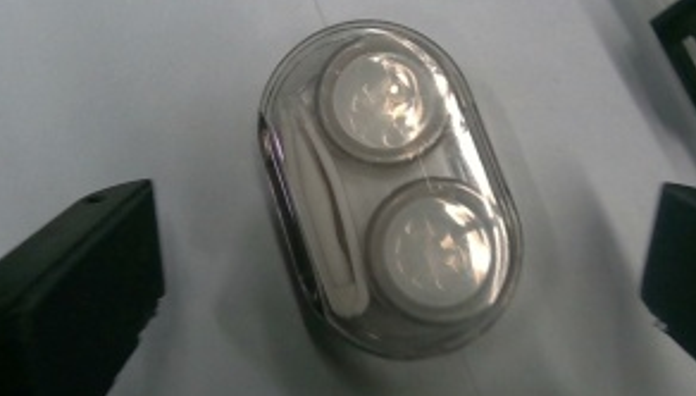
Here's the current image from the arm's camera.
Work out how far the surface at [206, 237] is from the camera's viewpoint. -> Maybe 11.3 centimetres.
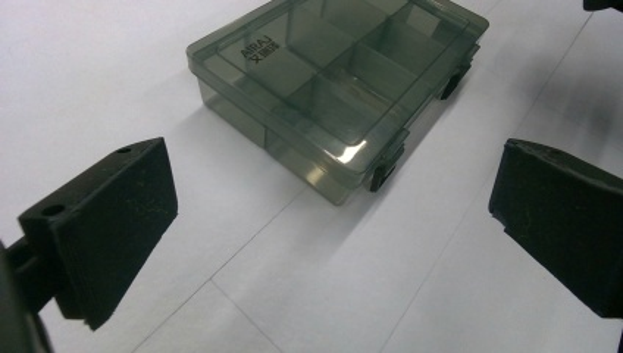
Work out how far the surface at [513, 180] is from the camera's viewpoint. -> Maybe 8.2 centimetres.
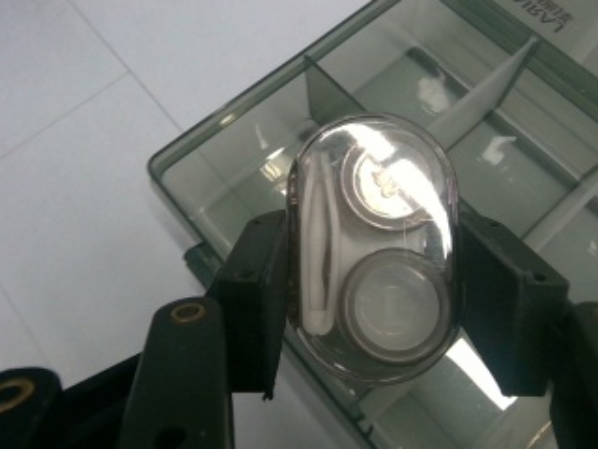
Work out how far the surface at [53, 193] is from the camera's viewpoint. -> Maybe 17.7 centimetres.
